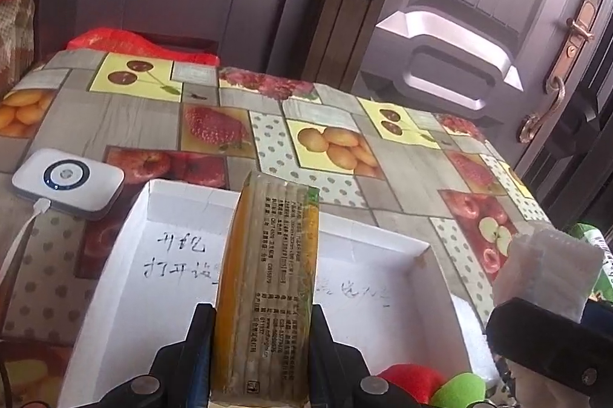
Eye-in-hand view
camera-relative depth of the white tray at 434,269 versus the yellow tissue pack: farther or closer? farther
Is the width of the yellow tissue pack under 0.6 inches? nope
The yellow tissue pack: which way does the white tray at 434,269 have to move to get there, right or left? left
